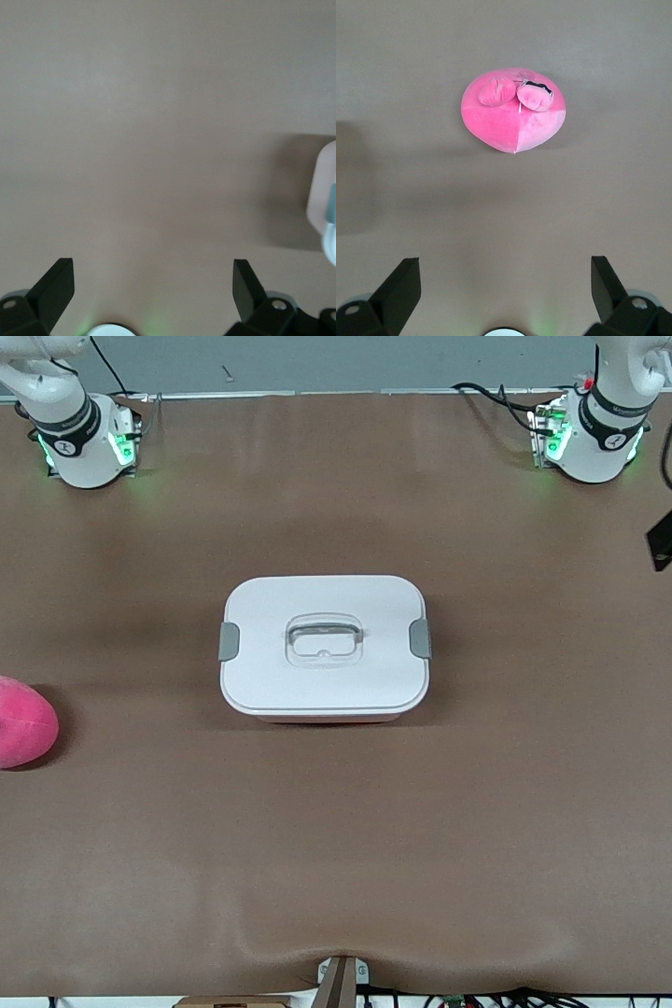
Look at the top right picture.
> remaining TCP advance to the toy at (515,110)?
295 millimeters.
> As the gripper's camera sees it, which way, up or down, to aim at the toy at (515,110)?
Up.
